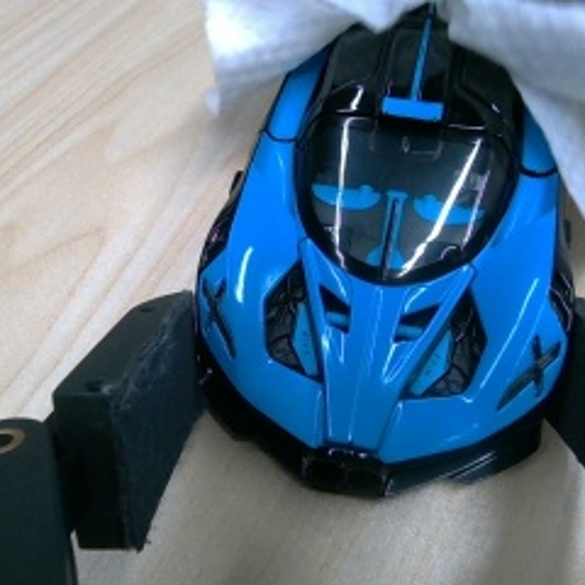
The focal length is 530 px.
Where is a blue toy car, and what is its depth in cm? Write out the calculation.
Location: (383, 288)
Opposite edges: (198, 275), (561, 233)
Size in the image = sqrt((561 - 198)^2 + (275 - 233)^2) = 365 px
True size: about 5.9 cm
Distance from the camera = focal length * true size / size in the image = 530 * 5.9 / 365 = 8.6 cm
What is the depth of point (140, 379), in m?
0.07
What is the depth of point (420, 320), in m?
0.08
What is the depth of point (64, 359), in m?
0.11
